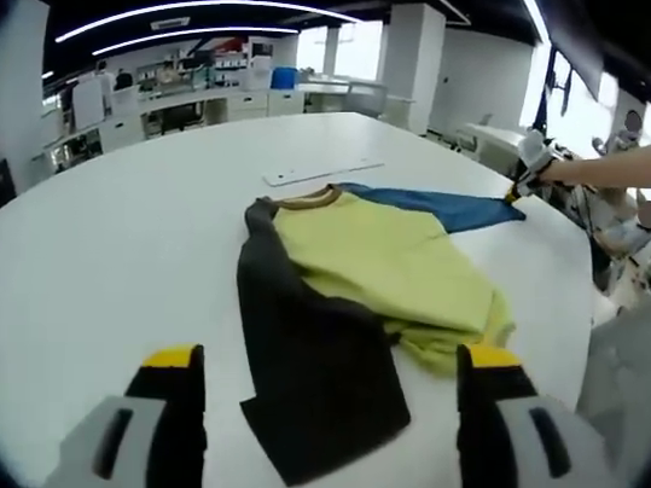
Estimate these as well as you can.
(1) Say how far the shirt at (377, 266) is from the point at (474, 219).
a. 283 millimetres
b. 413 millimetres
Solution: a
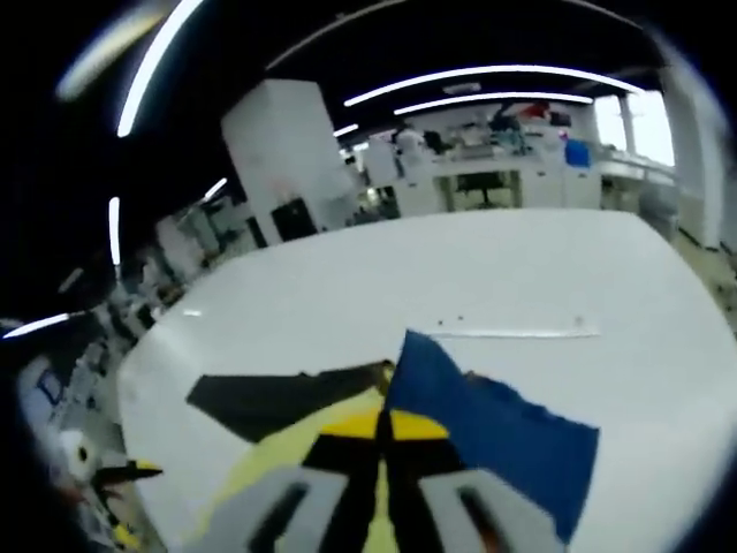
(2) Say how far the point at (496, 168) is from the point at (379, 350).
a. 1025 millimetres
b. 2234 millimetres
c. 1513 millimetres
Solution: b
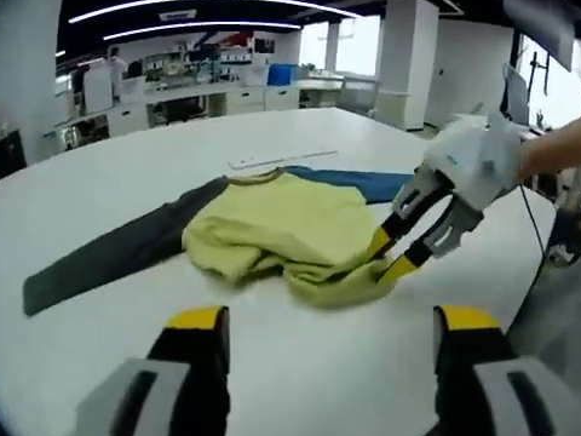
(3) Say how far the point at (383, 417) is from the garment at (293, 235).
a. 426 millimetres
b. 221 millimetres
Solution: b
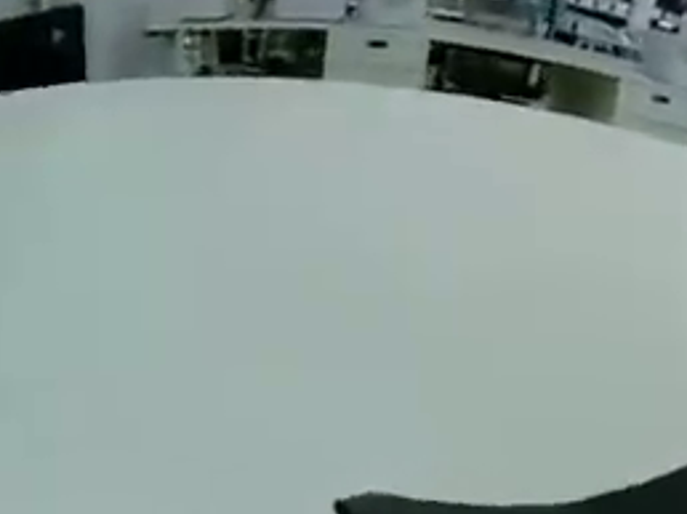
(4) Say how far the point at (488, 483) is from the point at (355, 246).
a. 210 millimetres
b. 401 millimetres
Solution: a
